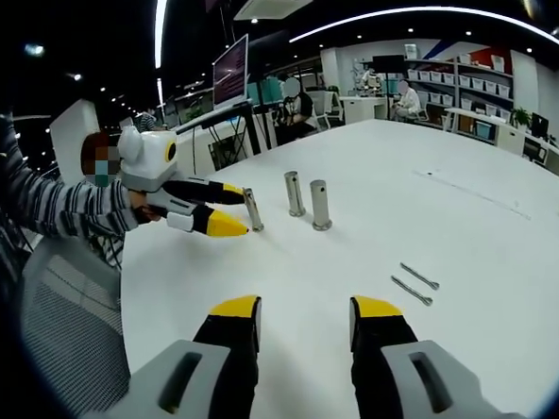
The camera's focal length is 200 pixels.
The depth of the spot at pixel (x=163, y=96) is 165in.
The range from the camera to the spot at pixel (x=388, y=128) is 28in.
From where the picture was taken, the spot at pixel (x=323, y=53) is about 184in away.
